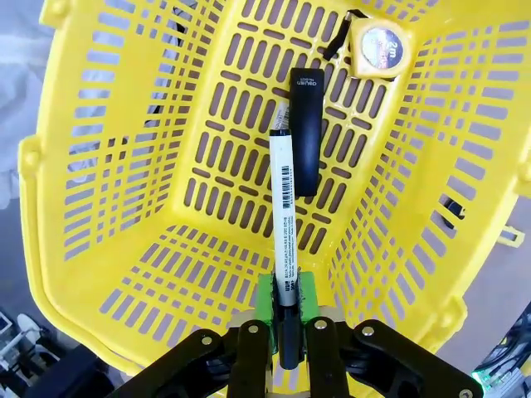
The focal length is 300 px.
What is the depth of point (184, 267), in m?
0.271
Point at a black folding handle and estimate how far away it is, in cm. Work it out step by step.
Pixel: (305, 133)
Edge pixels: (303, 197), (308, 68)
Span in the image = sqrt((308 - 303)^2 + (197 - 68)^2) = 129 px
True span ≈ 11.0 cm
Distance from the camera = focal length * true span / span in the image = 300 * 11.0 / 129 = 25.6 cm
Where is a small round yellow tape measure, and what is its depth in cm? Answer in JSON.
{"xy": [382, 48], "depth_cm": 23.3}
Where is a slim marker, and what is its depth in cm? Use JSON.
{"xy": [283, 215], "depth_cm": 13.0}
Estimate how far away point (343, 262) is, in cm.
27.9
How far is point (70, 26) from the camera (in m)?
0.113
